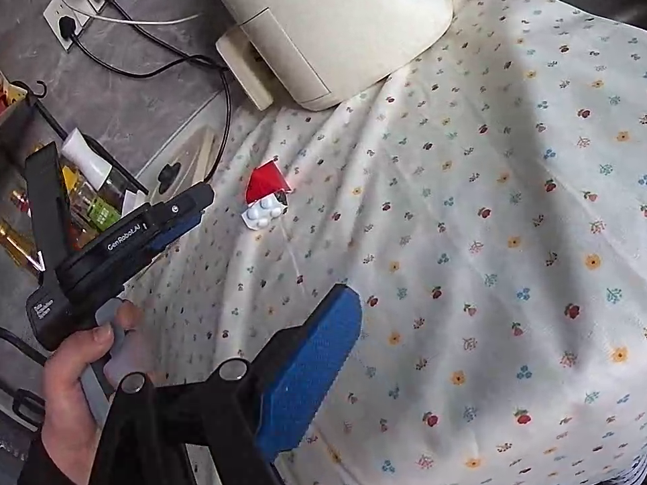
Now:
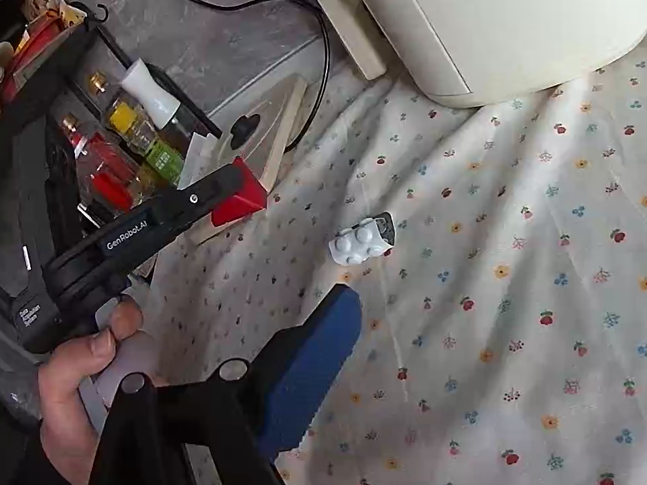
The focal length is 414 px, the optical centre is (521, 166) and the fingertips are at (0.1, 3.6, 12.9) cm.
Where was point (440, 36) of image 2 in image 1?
[305, 55]
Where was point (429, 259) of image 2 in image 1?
[311, 203]
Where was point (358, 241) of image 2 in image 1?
[262, 208]
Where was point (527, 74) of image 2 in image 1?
[366, 71]
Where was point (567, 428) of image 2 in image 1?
[405, 266]
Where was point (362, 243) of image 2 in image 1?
[265, 209]
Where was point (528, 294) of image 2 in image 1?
[374, 197]
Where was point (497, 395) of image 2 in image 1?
[358, 262]
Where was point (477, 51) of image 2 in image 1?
[331, 62]
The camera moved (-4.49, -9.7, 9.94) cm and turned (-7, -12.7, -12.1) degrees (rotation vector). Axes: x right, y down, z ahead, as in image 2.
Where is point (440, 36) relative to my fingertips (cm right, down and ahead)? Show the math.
Match in image 1: (305, 55)
Lens distortion: too large to triangulate
Estimated depth ~ 25.5 cm
Right of the camera ~ -5.2 cm
Down from the camera ~ -8.5 cm
Offset = (right, down, depth) - fingertips = (-5.2, -8.5, 25.5) - (0.1, 3.6, 12.9) = (-5.3, -12.1, 12.6) cm
Would closing now pinch that exact spot? no
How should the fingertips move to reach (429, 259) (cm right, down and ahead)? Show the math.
Match in image 1: (311, 203)
Lens distortion: large, but it mostly cancels out here
Corrected for the turn = (311, 203) rotated by (7, 12.7, 12.1) degrees = (418, 119)
Shift in y = 119 - 259 = -140 px
Pixels from centre = 119 - 166 = -47 px
Depth = (focal length * move down - pixels from centre * move ahead) / shift = (414 * (-9.7) - (-47) * 9.94) / (-140) = (-4015.8 - (-467.18)) / (-140) = -3548.62 / (-140) = 25.3 cm
Right of the camera ~ -5.9 cm
Down from the camera ~ 5.9 cm
Offset = (right, down, depth) - fingertips = (-5.9, 5.9, 25.3) - (0.1, 3.6, 12.9) = (-6.0, 2.3, 12.4) cm
Would closing now pinch that exact spot? no
